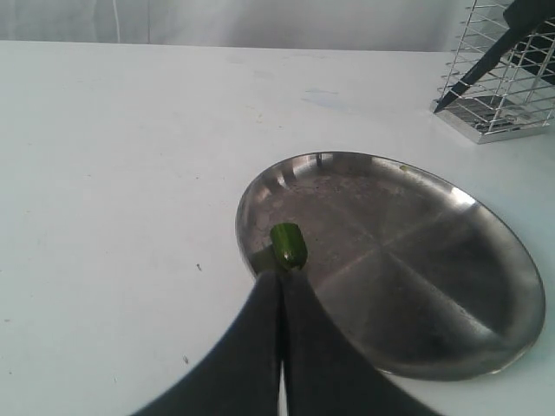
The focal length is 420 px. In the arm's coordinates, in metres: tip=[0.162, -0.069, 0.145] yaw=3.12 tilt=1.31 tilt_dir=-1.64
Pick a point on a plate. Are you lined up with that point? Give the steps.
Plate: pixel (408, 261)
Going straight down, the gripper lands: below the picture
Error right in the picture ≈ 0.138 m
Error up in the picture ≈ 0.181 m
Picture right, in the arm's axes = (cos(yaw), sin(yaw)) = (cos(3.12), sin(3.12)) = (-1.000, 0.022)
Picture up, in the arm's axes = (-sin(yaw), cos(yaw)) = (-0.022, -1.000)
Move = error right × picture right + error up × picture up = 0.138 × (-1.000, 0.022) + 0.181 × (-0.022, -1.000) = (-0.142, -0.178) m
Target = tip + move = (0.162, -0.069) + (-0.142, -0.178) = (0.020, -0.247) m
Length of the move = √((-0.142)² + (-0.178)²) = 0.228 m
Lined up (within 0.02 m)? 0.228 ≥ 0.02, so no
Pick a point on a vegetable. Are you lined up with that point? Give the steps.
Vegetable: pixel (288, 245)
Going straight down, the gripper lands: below the picture
Error right in the picture ≈ 0.030 m
Error up in the picture ≈ 0.163 m
Picture right, in the arm's axes = (cos(yaw), sin(yaw)) = (cos(3.12), sin(3.12)) = (-1.000, 0.022)
Picture up, in the arm's axes = (-sin(yaw), cos(yaw)) = (-0.022, -1.000)
Move = error right × picture right + error up × picture up = 0.030 × (-1.000, 0.022) + 0.163 × (-0.022, -1.000) = (-0.034, -0.162) m
Target = tip + move = (0.162, -0.069) + (-0.034, -0.162) = (0.128, -0.231) m
Length of the move = √((-0.034)² + (-0.162)²) = 0.166 m
Lined up (within 0.02 m)? 0.166 ≥ 0.02, so no
